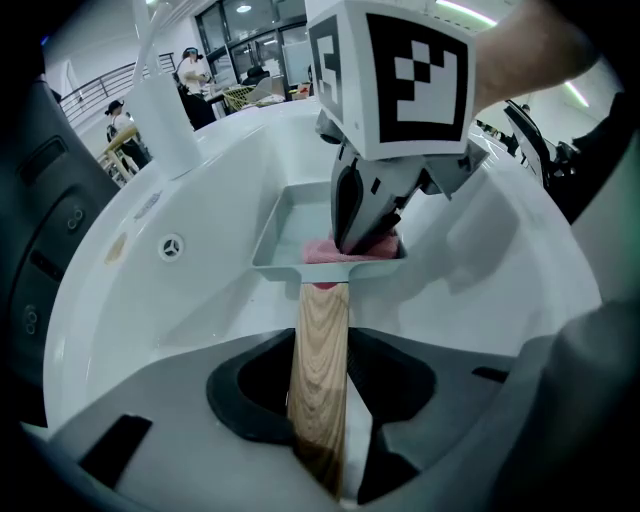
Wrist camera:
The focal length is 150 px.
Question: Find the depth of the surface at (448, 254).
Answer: It's 178 millimetres away.

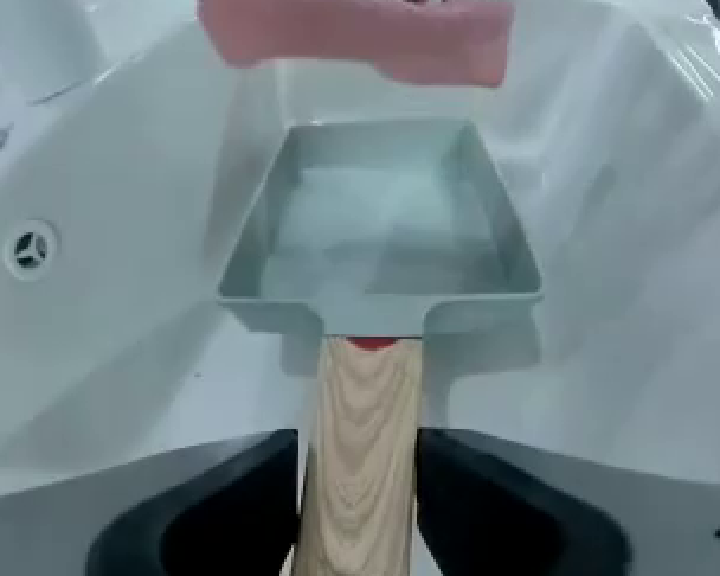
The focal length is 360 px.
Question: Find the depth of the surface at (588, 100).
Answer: It's 243 millimetres away.

